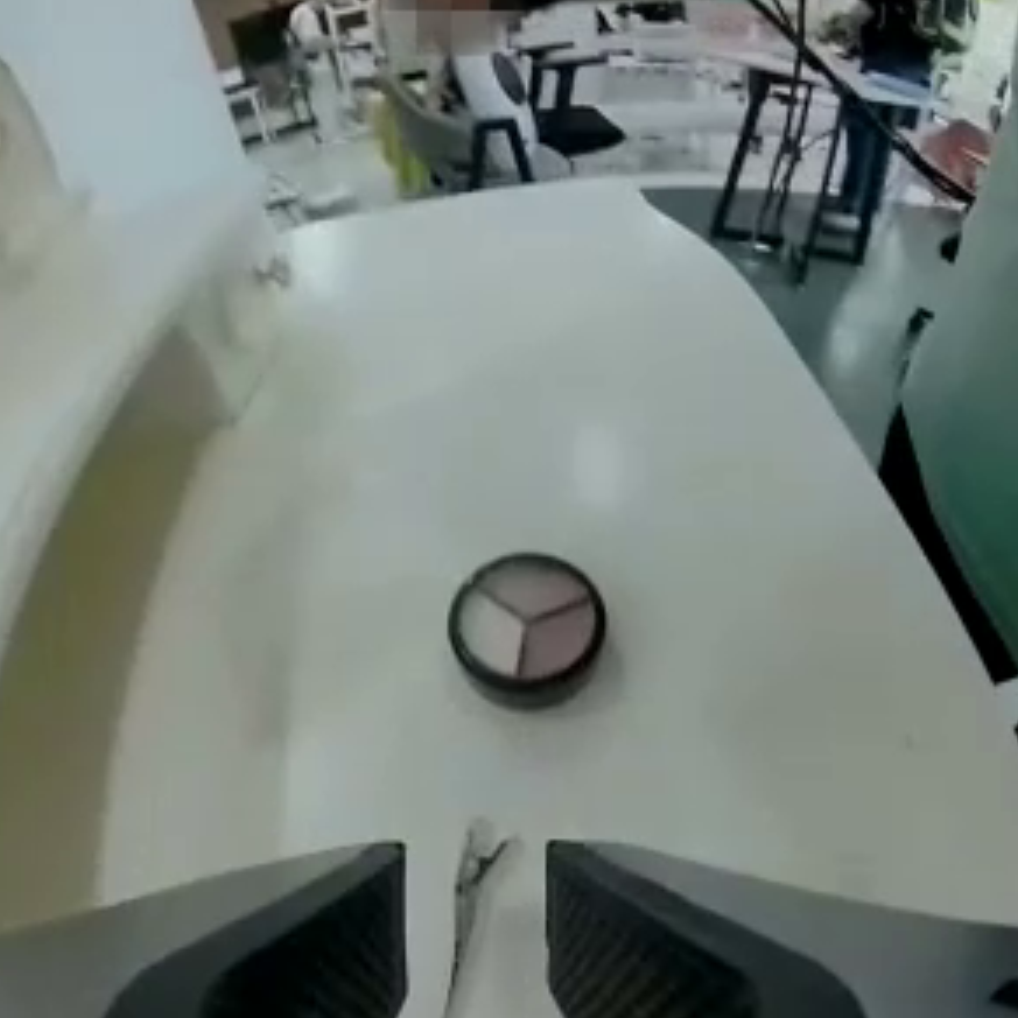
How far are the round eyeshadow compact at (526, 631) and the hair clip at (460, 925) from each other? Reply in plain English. Around 8.7 cm, point to point.
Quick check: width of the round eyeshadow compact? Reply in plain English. 4.8 cm
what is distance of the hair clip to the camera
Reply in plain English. Roughly 13.0 cm from the viewpoint.
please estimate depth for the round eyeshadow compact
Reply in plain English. Looks like 15.9 cm.
